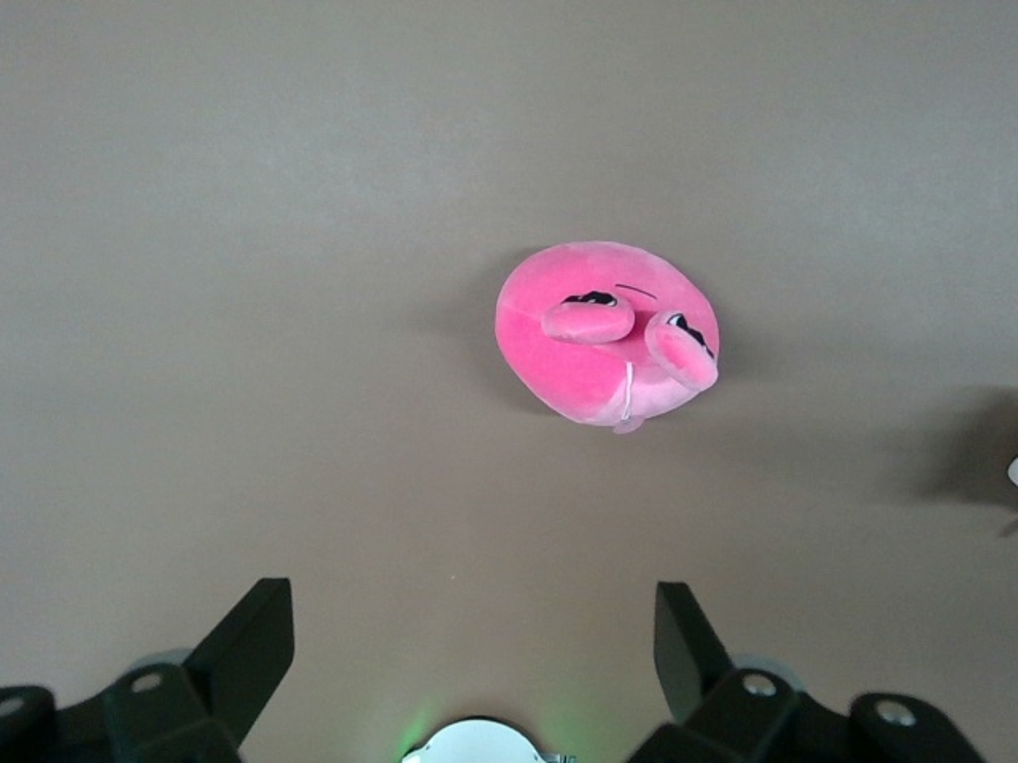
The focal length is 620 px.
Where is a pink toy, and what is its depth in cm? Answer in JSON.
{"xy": [606, 329], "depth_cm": 40.4}
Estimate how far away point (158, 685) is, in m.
0.105
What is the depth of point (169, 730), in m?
0.092
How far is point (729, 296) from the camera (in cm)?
56.0
